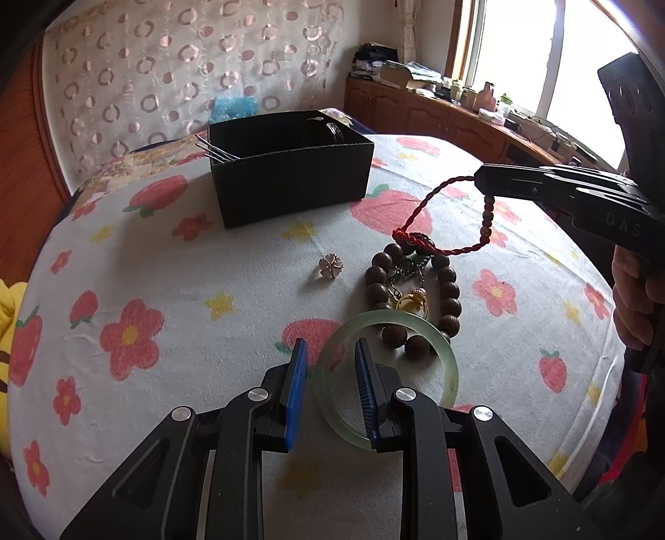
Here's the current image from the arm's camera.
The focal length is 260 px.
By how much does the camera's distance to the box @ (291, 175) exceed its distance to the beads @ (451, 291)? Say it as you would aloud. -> Two centimetres
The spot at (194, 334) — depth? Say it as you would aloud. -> Thirteen centimetres
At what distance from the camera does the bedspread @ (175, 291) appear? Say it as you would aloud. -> Fifteen centimetres
